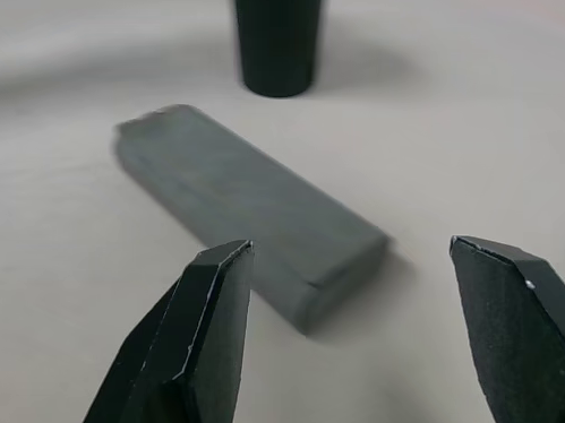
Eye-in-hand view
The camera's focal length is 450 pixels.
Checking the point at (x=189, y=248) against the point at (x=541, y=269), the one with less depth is the point at (x=541, y=269).
